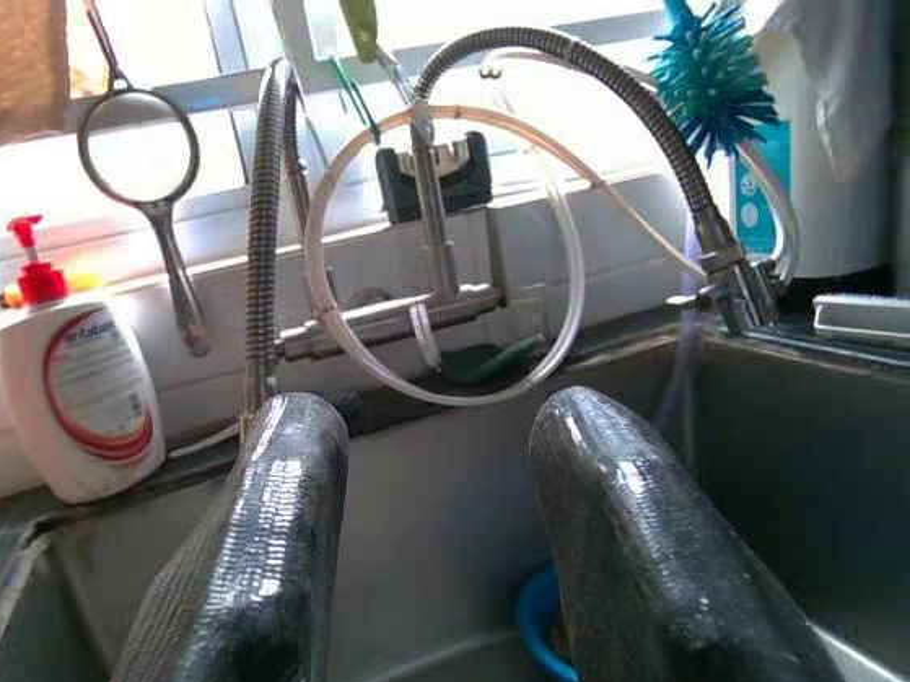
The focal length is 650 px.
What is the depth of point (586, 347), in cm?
53.5
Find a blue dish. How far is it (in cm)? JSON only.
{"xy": [539, 598], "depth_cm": 51.6}
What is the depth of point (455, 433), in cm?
49.7
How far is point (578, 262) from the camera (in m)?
0.54
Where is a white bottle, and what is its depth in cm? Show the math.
Position in the image: (75, 378)
Edge pixels: (21, 218), (113, 494)
Size in pixels = √((113 - 21)² + (494 - 218)²) = 291 px
Physical size ≈ 18.4 cm
Distance from the camera = focal length · physical size / size in pixels = 650 · 18.4 / 291 = 41.1 cm
